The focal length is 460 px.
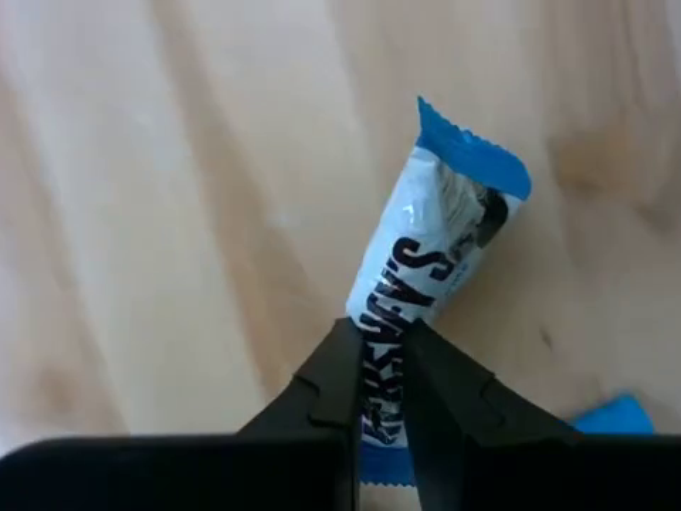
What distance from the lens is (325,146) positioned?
0.119m

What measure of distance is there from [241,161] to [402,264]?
0.183ft

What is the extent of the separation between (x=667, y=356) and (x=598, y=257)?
0.105ft

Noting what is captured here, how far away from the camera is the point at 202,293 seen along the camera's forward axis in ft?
0.416

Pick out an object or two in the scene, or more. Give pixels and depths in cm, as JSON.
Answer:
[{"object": "blue-and-white candy bar", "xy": [441, 229], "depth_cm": 8.9}]

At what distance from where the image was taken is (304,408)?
6.4cm

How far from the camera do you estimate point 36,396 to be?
0.135 meters

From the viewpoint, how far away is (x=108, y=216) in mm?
127

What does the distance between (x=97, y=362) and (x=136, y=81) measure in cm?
8.0

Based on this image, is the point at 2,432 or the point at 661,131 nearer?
the point at 661,131

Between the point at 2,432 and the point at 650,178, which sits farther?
the point at 2,432

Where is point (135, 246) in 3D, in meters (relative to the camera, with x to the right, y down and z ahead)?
(-0.057, -0.003, 0.127)

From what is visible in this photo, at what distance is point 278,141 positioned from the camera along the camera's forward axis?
12.0cm

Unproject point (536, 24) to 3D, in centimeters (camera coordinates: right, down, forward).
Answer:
(4.8, -5.6, 11.2)

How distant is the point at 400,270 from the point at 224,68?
7.2 cm

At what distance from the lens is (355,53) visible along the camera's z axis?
116mm

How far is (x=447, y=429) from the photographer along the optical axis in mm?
71
